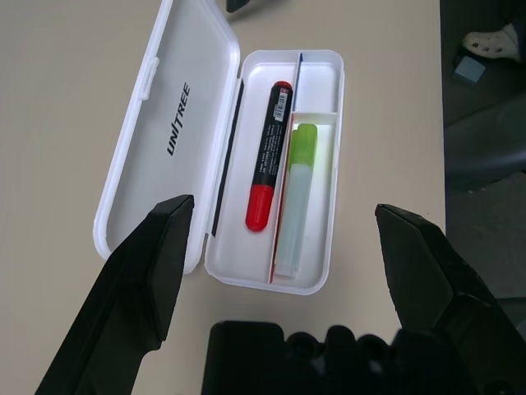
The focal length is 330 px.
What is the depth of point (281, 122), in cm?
25.5
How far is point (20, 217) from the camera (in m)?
0.285
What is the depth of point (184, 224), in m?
0.111
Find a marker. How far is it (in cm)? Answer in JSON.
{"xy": [268, 156], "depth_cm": 24.6}
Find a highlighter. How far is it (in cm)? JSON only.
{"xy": [299, 198], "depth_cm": 23.0}
